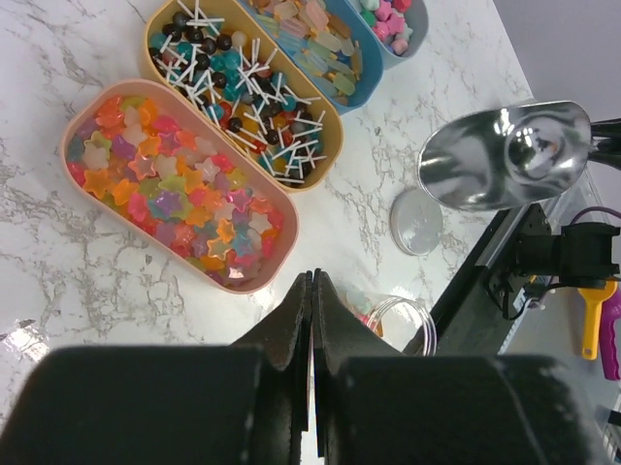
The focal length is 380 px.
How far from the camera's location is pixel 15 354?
10.48 inches

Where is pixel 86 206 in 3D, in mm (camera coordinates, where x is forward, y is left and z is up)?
(293, 178, 21)

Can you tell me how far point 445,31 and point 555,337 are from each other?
21.47 inches

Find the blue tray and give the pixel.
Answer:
[374,87]

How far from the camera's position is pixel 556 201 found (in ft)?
2.240

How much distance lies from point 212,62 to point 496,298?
19.52 inches

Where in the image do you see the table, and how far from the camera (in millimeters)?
(58, 281), 281 millimeters

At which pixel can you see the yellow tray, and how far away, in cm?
(147, 44), 28.4 cm

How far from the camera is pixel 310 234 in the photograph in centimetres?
40.2

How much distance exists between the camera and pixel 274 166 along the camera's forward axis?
0.368m

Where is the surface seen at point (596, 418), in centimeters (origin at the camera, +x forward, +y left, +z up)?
(73.7, -54.9, -36.1)

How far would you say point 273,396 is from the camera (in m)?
0.046

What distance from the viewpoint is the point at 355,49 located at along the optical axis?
0.415 m

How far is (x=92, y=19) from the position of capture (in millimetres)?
299

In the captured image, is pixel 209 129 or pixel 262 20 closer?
pixel 209 129

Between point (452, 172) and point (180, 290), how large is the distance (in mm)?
239

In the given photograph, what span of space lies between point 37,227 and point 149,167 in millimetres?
90

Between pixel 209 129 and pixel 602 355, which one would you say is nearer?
pixel 209 129

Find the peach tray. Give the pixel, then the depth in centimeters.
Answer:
[66, 145], 26.1 centimeters

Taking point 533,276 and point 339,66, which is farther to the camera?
point 533,276

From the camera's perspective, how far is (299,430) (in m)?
0.061
